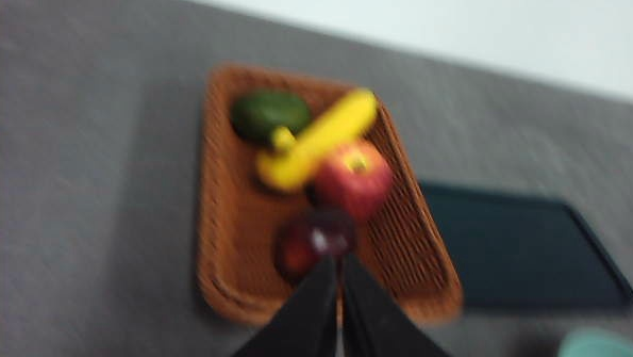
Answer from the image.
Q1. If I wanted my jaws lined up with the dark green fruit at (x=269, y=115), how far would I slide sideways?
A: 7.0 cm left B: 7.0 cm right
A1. A: 7.0 cm left

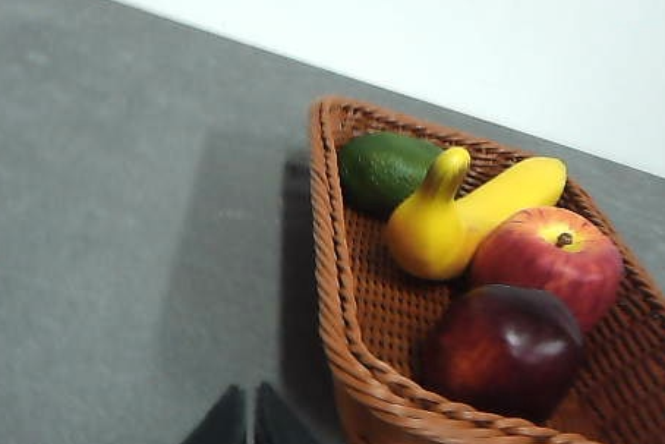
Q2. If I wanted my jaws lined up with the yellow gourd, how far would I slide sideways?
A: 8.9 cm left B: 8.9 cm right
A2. B: 8.9 cm right

